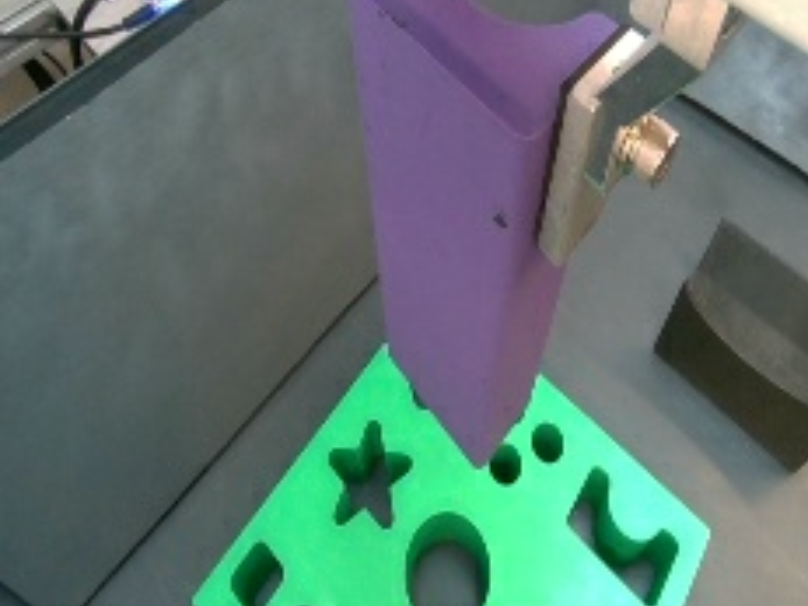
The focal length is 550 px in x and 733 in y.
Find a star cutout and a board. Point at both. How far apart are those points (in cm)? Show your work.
Star cutout: at (376, 474), depth ~ 41.1 cm
Board: at (355, 579), depth ~ 33.3 cm
Gap across the image ~ 2.4 cm
Depth gap = 41.1 - 33.3 = 7.8 cm
Distance = sqrt(gap across the image**2 + depth gap**2) = sqrt(2.4**2 + 7.8**2) = 8.2 cm
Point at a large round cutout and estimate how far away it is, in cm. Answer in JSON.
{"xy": [452, 579], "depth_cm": 37.5}
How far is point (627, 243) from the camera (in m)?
0.51
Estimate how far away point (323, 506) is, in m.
0.35
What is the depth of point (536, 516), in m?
0.35
